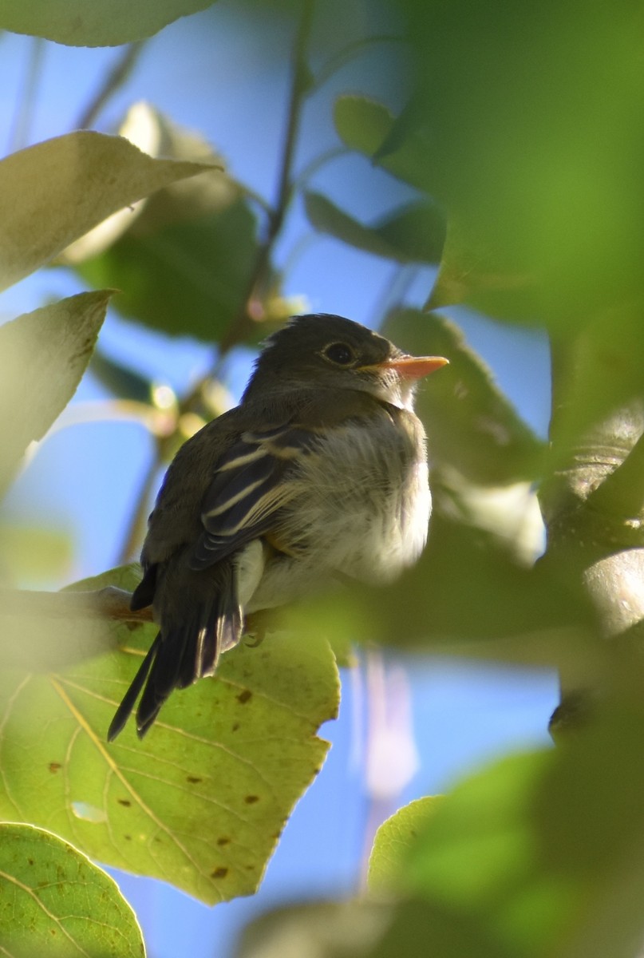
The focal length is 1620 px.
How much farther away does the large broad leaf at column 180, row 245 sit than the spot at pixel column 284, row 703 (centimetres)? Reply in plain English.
Approximately 7.8 centimeters.
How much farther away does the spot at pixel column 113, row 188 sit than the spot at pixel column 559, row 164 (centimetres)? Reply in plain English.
Approximately 8.7 centimeters.
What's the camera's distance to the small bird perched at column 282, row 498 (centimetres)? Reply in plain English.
The depth is 32.0 centimeters.
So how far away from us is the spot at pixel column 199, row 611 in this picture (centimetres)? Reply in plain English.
That's 29.0 centimeters.
